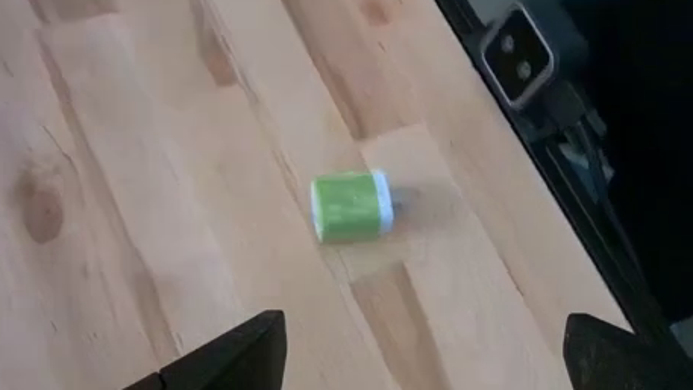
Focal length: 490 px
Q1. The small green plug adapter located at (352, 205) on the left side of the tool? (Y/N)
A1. Y

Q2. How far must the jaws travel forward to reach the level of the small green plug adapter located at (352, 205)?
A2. 126 millimeters

